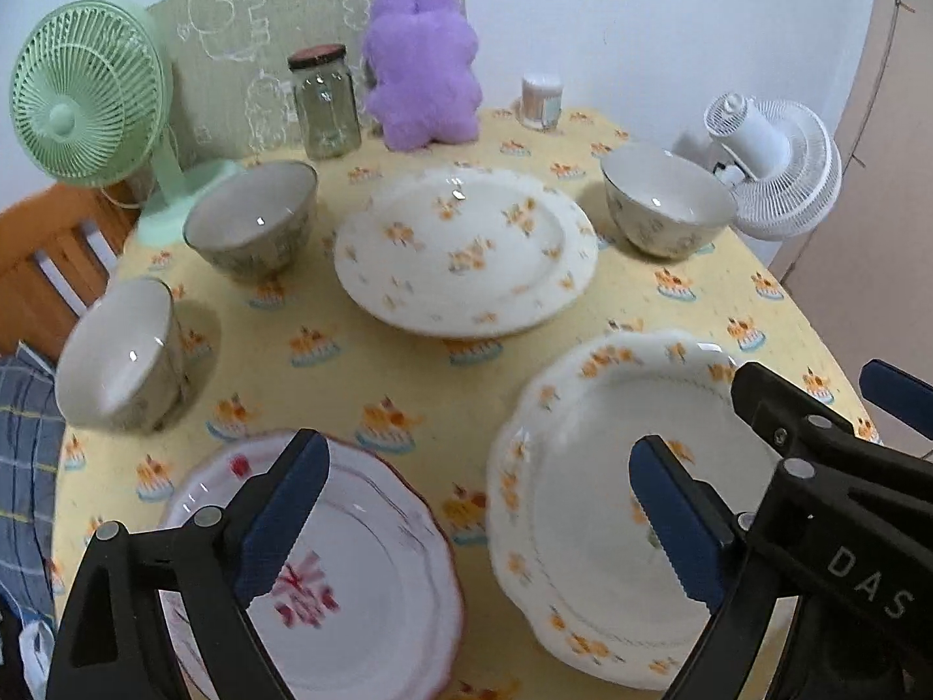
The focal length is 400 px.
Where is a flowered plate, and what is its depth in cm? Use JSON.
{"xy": [452, 251], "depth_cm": 33.7}
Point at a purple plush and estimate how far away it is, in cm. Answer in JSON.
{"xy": [420, 45], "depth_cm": 37.8}
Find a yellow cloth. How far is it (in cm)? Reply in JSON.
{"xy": [452, 396], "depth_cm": 25.4}
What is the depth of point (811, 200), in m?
0.463
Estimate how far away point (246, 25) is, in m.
0.343
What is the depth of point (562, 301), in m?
0.262
